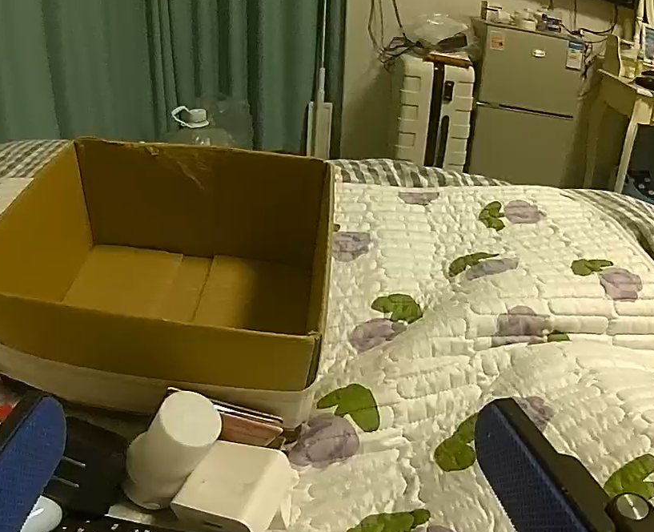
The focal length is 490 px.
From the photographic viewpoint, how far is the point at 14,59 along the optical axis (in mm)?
1195

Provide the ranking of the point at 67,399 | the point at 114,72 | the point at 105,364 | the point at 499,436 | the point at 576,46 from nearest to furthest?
1. the point at 499,436
2. the point at 105,364
3. the point at 67,399
4. the point at 576,46
5. the point at 114,72

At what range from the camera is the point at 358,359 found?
1.188 feet

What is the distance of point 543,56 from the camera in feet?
5.162

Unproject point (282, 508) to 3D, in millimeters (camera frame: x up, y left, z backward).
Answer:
(-137, 22, -255)

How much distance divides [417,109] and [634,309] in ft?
4.833

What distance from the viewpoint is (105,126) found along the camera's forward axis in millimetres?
1821

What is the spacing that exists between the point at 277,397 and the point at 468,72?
163.2 centimetres

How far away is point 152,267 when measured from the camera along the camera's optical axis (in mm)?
417

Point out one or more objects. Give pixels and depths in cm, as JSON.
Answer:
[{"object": "white charger block", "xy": [233, 489], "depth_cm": 23.4}]

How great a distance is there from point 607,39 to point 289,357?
2.186 m

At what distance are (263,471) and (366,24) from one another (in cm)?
207.4

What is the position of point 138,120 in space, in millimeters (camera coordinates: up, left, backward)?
(678, 868, -2105)

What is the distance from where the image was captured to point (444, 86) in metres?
1.644

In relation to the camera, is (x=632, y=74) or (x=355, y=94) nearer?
(x=632, y=74)

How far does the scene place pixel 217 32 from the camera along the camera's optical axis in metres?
2.079

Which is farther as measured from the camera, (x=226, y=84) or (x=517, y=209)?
(x=226, y=84)

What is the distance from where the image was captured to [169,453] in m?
0.225
